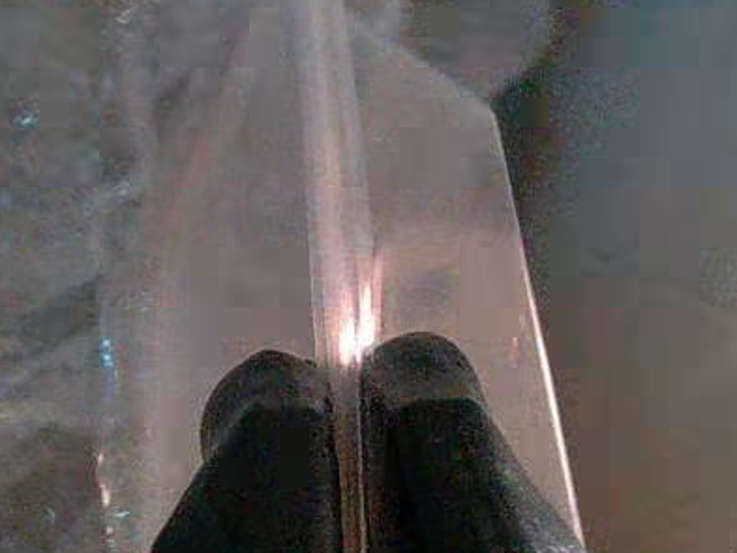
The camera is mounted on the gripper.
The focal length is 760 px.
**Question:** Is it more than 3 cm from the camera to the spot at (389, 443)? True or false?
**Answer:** True.

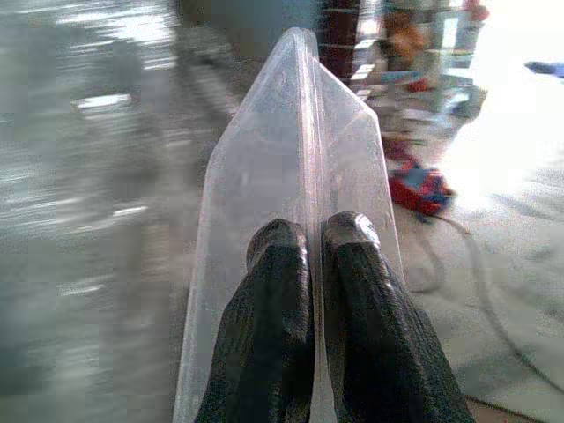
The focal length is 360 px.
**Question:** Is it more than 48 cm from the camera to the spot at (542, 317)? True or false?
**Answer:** True.

